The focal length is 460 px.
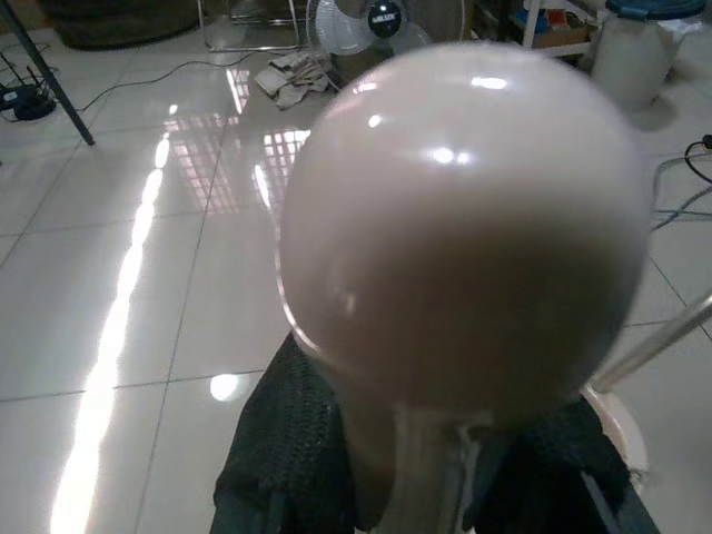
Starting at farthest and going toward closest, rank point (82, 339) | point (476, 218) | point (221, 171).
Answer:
1. point (221, 171)
2. point (82, 339)
3. point (476, 218)

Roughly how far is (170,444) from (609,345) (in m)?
0.867

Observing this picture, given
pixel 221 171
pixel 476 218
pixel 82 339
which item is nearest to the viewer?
pixel 476 218

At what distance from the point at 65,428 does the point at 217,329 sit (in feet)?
1.026

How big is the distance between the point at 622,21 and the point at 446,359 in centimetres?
151.1

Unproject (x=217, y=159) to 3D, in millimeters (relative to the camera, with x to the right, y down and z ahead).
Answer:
(-417, -325, 1353)

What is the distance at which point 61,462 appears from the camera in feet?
2.579

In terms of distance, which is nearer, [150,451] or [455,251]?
[455,251]

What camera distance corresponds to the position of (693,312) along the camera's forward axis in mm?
459

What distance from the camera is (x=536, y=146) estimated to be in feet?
0.176

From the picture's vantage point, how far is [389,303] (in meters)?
0.056

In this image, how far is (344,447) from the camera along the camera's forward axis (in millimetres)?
62

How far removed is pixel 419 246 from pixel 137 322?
1.038m

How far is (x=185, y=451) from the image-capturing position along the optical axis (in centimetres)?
78.5

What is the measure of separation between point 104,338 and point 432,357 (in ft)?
3.435

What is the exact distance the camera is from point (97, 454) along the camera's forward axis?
31.15 inches

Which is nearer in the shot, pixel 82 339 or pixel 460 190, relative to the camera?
pixel 460 190

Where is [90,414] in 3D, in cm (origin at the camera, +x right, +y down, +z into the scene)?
(-49.2, 26.7, 84.0)

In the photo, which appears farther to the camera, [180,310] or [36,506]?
[180,310]

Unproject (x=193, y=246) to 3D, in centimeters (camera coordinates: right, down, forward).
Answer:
(-40.1, -5.5, 111.1)

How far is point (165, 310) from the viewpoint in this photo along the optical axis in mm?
985

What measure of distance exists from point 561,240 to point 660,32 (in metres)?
1.501

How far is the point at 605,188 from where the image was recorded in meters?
0.056
